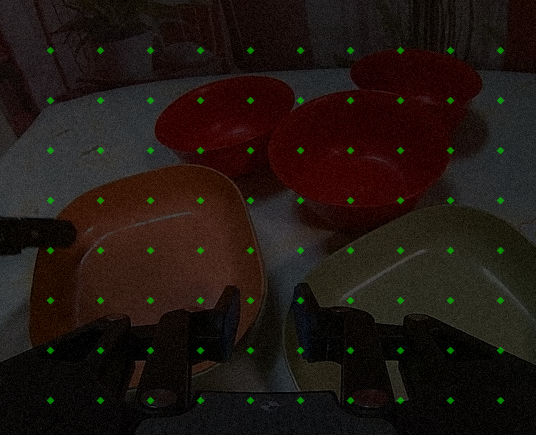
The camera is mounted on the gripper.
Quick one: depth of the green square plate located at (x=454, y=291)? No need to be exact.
18 cm

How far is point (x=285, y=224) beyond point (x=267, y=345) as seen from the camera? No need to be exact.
6 cm

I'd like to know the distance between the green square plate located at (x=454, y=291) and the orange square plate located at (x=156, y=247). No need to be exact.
19 cm

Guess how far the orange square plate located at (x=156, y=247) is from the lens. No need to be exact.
24 cm

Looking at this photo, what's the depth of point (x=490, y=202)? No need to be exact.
23 cm

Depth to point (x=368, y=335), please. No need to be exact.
8 cm

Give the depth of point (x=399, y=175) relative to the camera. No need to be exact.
25 cm

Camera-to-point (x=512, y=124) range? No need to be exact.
28 cm

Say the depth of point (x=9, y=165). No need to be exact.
43 cm

